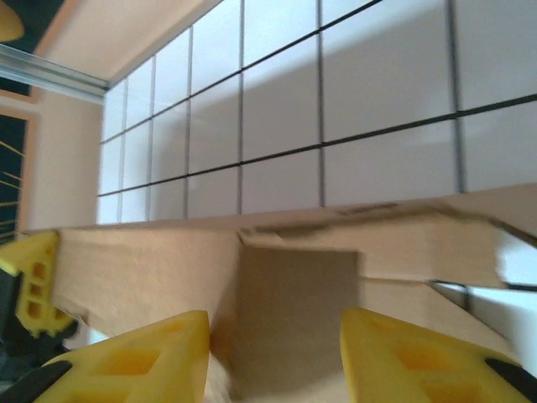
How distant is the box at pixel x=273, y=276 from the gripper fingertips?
Something like 15 millimeters.
